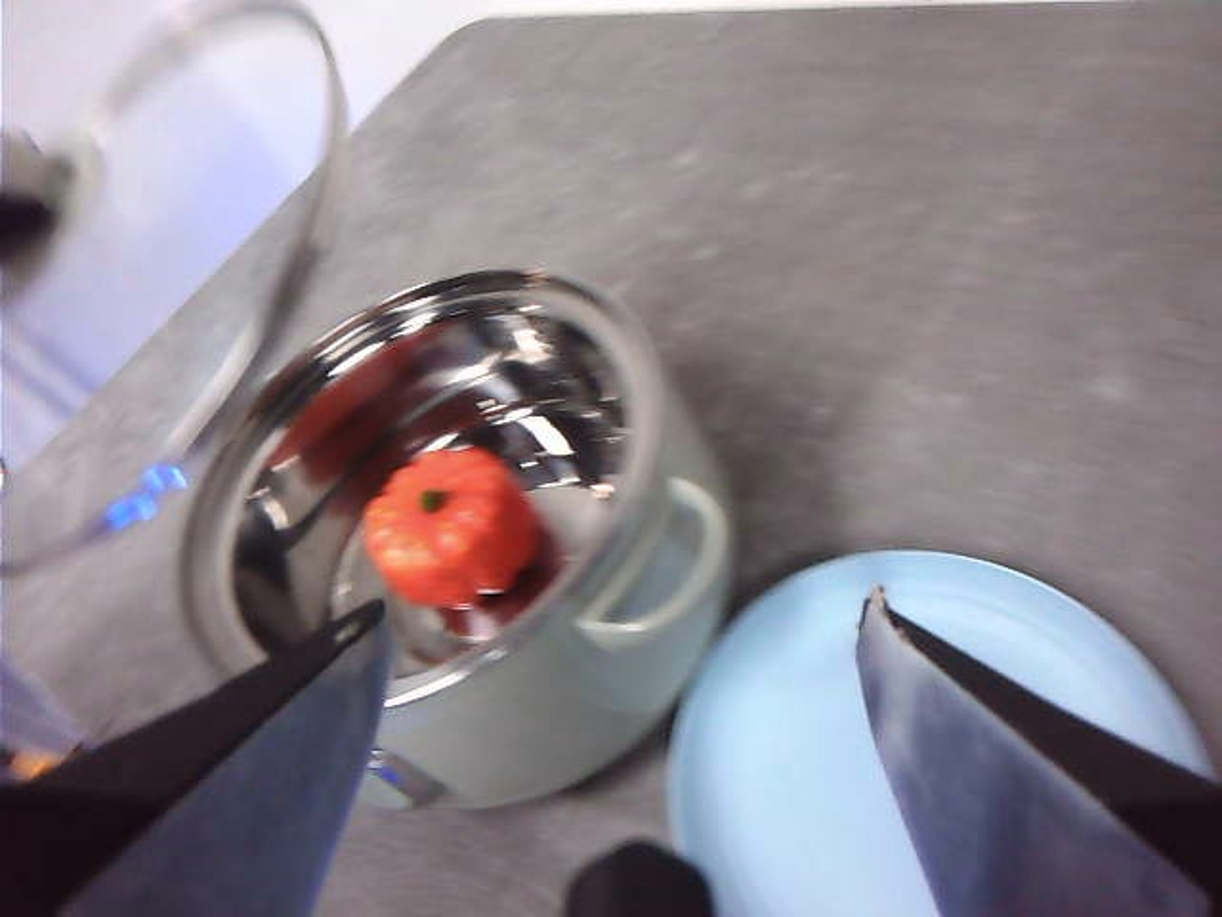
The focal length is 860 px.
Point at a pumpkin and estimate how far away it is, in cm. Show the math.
Position in the image: (449, 528)
Endpoints: (387, 587), (518, 484)
Span in the image = √((518 - 387)² + (587 - 484)²) = 167 px
Physical span ≈ 7.6 cm
Depth = focal length × physical span / span in the image = 860 × 7.6 / 167 = 39.1 cm
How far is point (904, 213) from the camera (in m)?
0.56
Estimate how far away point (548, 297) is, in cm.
41.9
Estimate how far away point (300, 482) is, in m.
0.43
